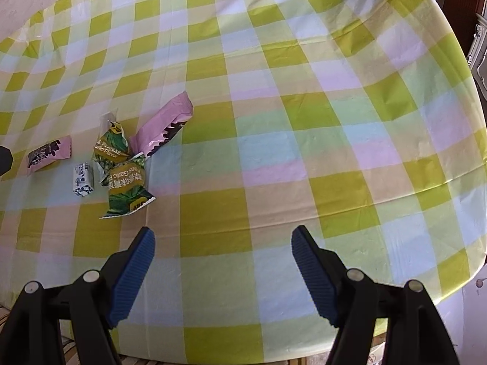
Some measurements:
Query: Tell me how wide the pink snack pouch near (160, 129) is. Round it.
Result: Around 1 inch across.
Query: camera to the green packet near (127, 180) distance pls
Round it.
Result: Close to 8 inches.
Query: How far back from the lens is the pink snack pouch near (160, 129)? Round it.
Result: It's about 8 inches away.
